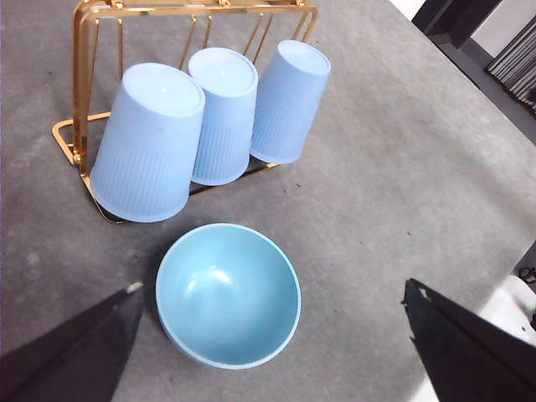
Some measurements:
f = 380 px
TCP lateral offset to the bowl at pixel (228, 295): Left by 4.4 centimeters.
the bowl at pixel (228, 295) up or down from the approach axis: Down.
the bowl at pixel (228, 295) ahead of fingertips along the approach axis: 19.3 centimeters.
